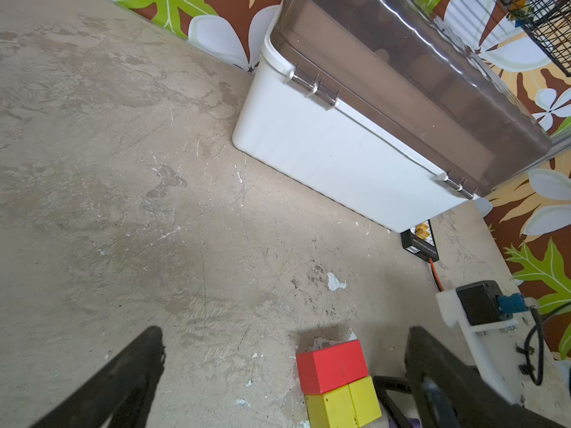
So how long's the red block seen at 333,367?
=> 6.6 cm.
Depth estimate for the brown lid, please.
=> 22.4 cm.
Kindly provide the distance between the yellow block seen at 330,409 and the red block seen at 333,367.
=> 2.9 cm.
